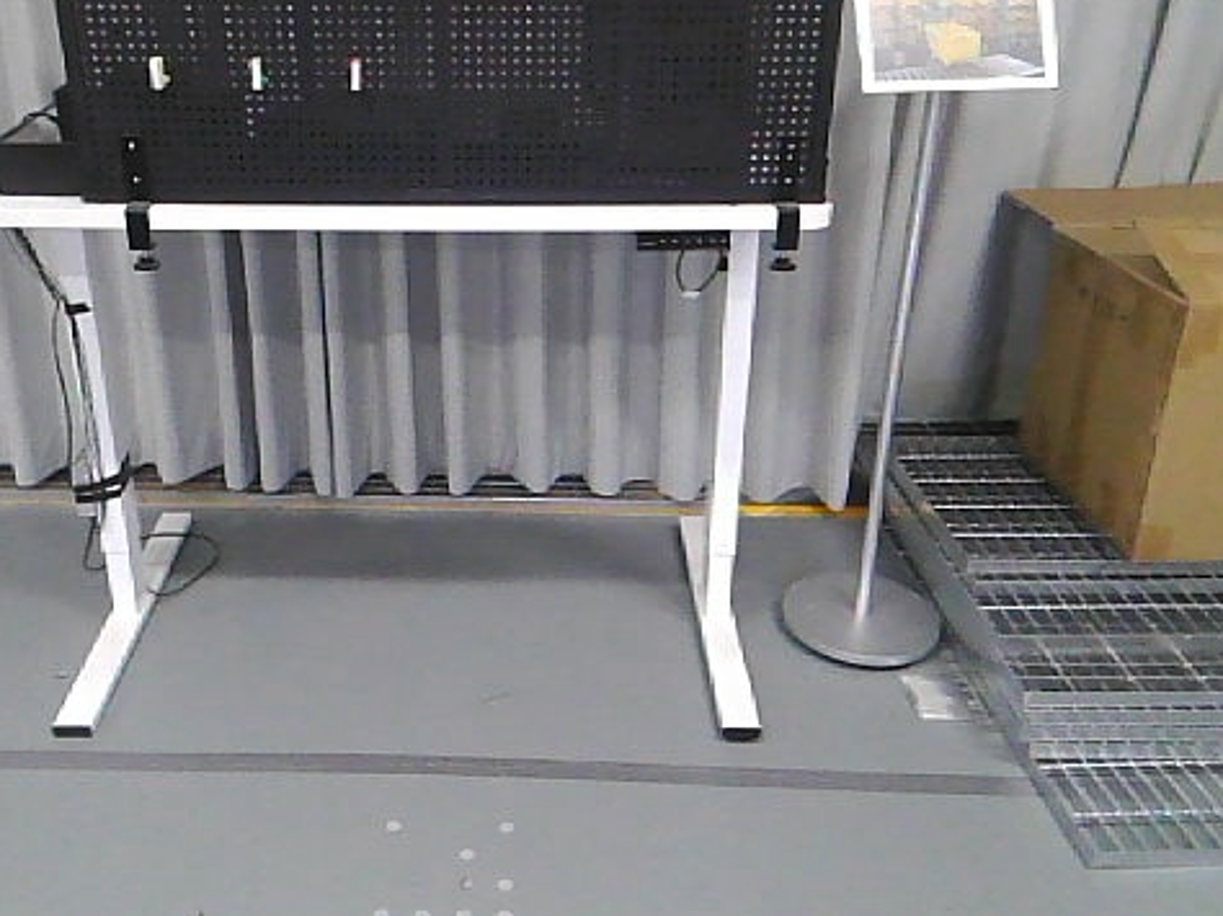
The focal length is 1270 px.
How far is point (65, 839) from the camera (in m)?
1.847
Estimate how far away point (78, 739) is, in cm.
201.6
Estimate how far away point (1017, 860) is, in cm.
177.5
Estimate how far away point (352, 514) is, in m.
2.656
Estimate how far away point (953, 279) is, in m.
2.567
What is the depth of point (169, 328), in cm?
255.1
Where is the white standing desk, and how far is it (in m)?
(127, 548), 2.229 m
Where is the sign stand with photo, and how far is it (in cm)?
(930, 21), 183.9 cm
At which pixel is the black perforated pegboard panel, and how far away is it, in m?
(277, 19), 1.577 m
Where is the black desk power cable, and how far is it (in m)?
(104, 476), 2.150 m
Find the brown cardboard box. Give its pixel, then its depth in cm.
(1172, 349), 193.4 cm
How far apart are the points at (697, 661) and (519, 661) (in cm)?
30.4
